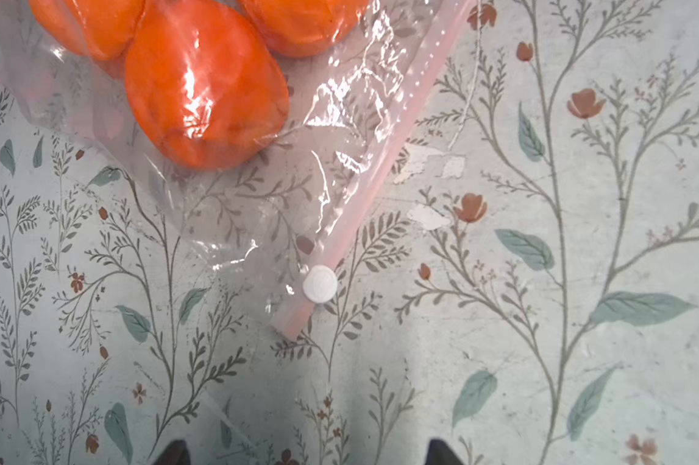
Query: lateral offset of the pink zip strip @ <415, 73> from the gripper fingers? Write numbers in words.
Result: right by five centimetres
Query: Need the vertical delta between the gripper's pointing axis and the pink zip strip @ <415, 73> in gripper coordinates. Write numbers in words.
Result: up by six centimetres
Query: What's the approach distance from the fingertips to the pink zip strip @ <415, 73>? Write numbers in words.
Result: fourteen centimetres
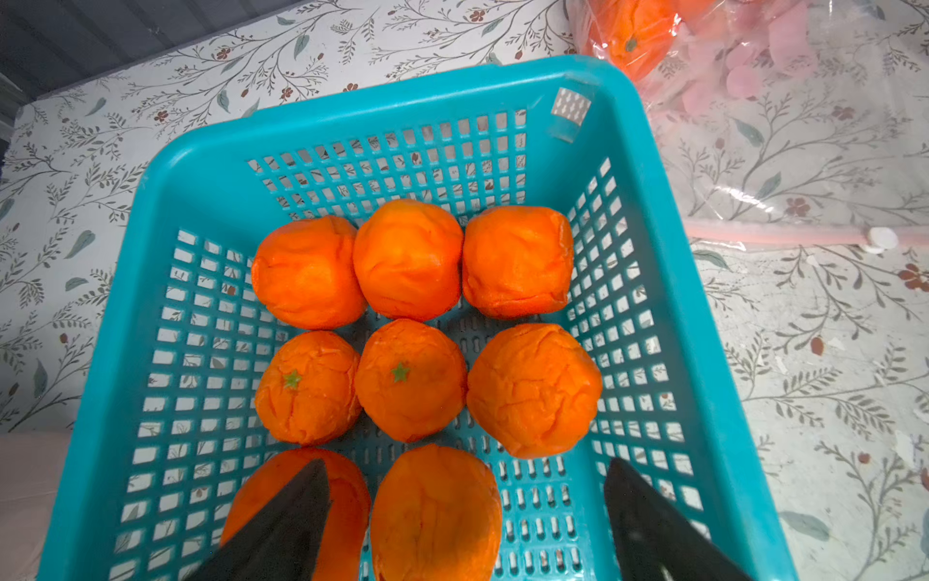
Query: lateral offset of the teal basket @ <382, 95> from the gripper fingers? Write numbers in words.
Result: left by four centimetres
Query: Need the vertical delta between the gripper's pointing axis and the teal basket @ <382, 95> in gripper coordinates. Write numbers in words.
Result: up by ten centimetres
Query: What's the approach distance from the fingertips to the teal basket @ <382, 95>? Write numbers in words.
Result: thirteen centimetres
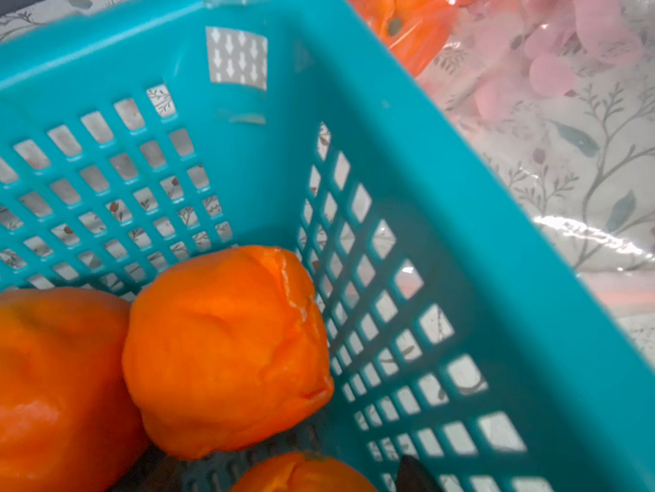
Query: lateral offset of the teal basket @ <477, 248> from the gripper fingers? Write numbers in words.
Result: right by three centimetres
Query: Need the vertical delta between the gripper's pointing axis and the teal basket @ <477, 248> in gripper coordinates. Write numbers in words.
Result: up by seven centimetres
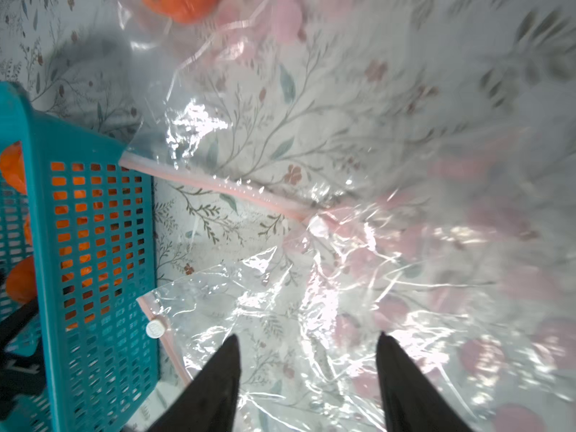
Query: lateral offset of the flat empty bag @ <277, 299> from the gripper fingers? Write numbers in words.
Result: left by three centimetres
